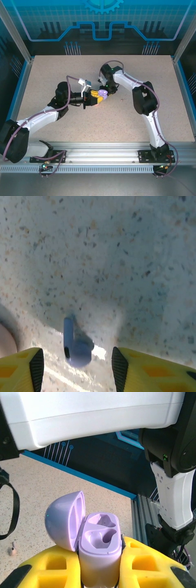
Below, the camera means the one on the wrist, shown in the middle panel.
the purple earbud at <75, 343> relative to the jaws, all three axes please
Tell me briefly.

It's 0.2 centimeters to the left, 0.0 centimeters up and 0.9 centimeters forward.

